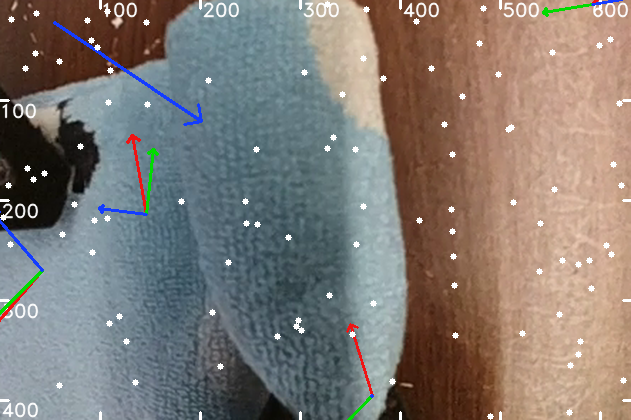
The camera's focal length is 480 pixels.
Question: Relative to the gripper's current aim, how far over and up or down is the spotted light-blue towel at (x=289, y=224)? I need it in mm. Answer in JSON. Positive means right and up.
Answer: {"right_mm": -7, "up_mm": 47}

